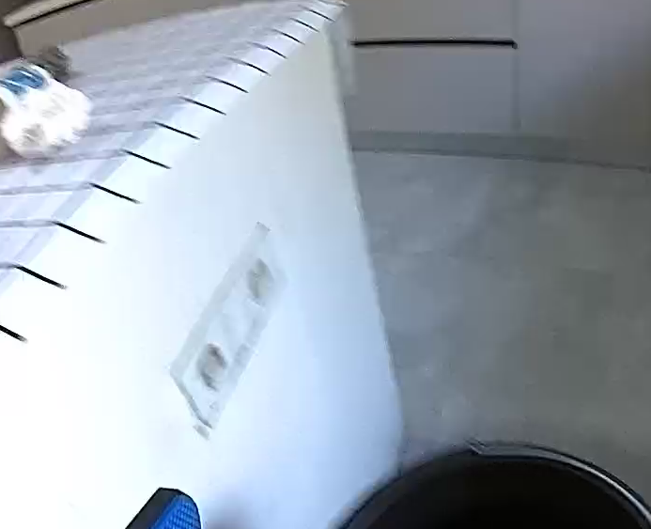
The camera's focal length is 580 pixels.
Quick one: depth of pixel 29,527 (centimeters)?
27.5 cm.

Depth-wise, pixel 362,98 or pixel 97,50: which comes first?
Pixel 97,50.

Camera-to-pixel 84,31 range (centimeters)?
204.8 cm.

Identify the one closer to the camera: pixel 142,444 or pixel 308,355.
Pixel 142,444.

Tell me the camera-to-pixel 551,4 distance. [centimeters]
143.7 cm.

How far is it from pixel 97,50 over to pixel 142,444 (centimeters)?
51.7 cm.

